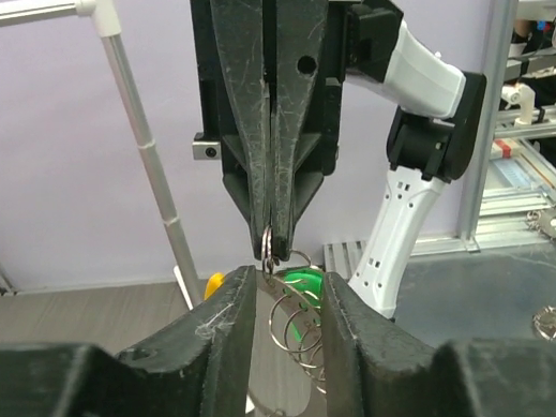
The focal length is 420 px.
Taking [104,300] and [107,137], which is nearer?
[107,137]

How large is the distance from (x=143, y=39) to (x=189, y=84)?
9.2 centimetres

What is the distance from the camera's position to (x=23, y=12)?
40.4 centimetres

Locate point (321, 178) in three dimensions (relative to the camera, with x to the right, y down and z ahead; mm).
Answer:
(23, -15, 219)

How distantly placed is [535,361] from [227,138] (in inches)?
7.23

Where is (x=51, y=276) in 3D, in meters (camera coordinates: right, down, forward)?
(-0.498, 0.149, 0.929)

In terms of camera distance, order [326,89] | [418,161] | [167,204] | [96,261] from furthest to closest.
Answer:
[96,261] → [167,204] → [418,161] → [326,89]

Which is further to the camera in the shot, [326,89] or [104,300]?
[104,300]

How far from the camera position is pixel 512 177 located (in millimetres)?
1006

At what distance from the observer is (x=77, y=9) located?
0.417 metres

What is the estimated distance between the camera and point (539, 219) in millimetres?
863

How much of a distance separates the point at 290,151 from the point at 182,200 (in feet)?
2.223

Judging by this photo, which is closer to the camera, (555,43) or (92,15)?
(92,15)

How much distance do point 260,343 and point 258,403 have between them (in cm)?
12.2

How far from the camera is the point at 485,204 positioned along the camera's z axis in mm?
933

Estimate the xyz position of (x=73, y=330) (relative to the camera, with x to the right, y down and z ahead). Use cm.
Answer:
(-38.4, 22.9, 78.4)

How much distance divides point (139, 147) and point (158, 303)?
400mm

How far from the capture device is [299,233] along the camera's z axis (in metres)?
0.871

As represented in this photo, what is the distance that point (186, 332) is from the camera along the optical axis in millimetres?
89

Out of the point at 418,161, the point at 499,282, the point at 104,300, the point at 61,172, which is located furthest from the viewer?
the point at 104,300

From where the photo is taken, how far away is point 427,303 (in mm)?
721

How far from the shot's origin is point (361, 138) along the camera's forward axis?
755 millimetres

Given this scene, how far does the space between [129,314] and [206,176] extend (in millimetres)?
302
